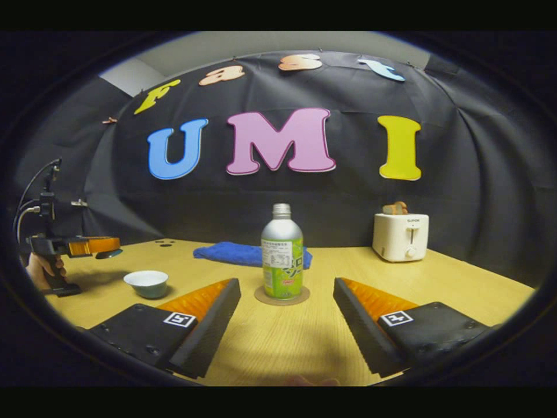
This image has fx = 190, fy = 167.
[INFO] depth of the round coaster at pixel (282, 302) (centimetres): 28
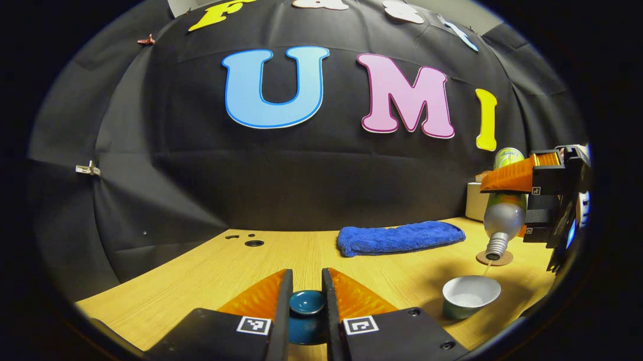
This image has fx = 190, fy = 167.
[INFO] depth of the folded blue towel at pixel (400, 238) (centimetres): 45
